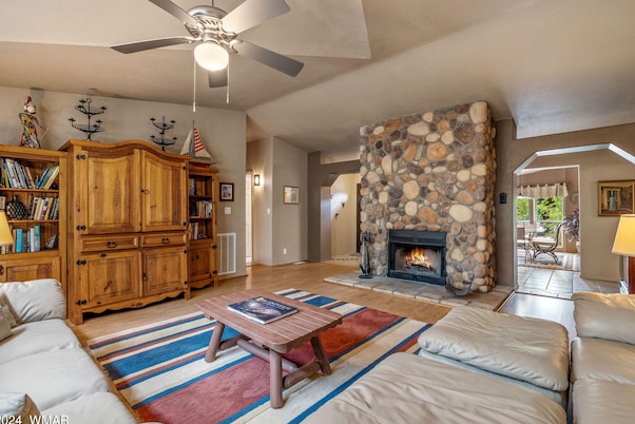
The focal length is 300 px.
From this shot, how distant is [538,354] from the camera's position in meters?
1.54

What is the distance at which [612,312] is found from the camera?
5.71 feet

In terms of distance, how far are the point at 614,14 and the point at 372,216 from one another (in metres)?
3.54

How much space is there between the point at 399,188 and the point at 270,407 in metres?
3.80

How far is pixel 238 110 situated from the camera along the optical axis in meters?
5.20

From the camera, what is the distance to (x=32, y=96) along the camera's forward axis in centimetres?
357

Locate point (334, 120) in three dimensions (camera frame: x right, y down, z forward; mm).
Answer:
(306, -1580, 5291)

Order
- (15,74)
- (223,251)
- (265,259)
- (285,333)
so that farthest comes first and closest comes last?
(265,259) > (223,251) > (15,74) > (285,333)

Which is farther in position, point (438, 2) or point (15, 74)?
point (15, 74)

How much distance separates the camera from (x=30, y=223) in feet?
11.0

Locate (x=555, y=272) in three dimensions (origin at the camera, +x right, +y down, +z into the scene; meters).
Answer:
(4.52, 1.16, 5.71)

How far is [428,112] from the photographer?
14.8 feet

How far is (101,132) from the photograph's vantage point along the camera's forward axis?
4.00 metres

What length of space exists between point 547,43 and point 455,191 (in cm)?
194

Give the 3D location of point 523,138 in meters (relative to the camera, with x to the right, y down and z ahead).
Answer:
(2.94, -1.04, 4.30)

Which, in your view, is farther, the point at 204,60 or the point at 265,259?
the point at 265,259

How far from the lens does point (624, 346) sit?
1.60 meters

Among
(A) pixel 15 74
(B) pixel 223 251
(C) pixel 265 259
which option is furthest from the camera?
(C) pixel 265 259

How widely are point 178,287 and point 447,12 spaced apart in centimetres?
413

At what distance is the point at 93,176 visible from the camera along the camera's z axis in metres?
3.26

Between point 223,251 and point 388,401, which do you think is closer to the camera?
point 388,401

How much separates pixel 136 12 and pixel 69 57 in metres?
1.07

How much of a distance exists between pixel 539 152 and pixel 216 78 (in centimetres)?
424
